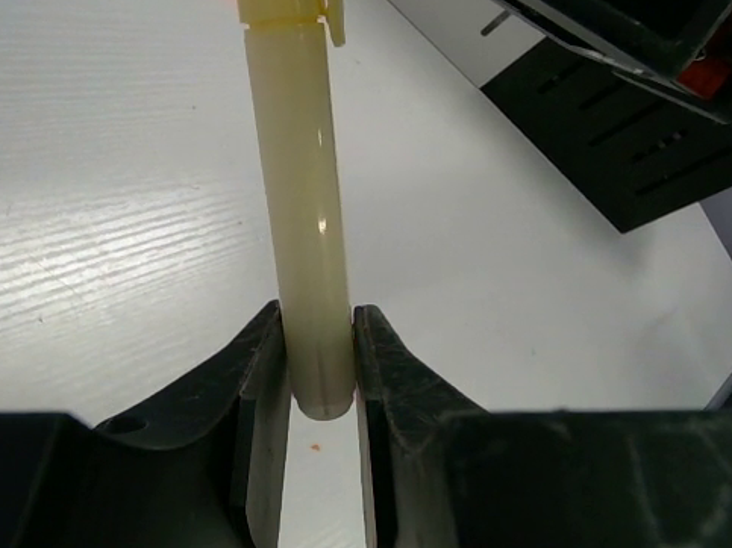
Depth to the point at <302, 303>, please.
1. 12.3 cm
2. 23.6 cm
1.
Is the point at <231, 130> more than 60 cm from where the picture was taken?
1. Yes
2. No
2.
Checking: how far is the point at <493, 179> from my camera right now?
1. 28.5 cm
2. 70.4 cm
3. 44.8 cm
3.
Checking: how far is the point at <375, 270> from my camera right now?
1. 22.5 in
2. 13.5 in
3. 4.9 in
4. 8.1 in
2.
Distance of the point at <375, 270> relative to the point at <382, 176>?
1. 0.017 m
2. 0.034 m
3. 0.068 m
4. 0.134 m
3.
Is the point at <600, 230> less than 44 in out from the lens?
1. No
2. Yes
2.
